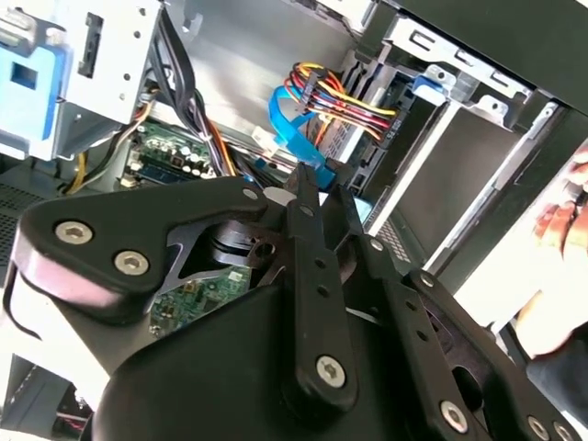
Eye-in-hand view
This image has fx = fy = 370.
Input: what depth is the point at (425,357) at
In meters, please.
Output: 0.079
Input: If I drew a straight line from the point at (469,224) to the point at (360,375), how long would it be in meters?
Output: 0.168
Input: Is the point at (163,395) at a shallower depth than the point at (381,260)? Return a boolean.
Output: True
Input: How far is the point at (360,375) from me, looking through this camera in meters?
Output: 0.077
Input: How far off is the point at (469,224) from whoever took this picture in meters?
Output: 0.215
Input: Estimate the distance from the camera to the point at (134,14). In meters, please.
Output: 0.162
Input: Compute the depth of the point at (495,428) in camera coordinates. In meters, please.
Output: 0.083
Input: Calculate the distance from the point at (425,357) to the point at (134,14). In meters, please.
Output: 0.178
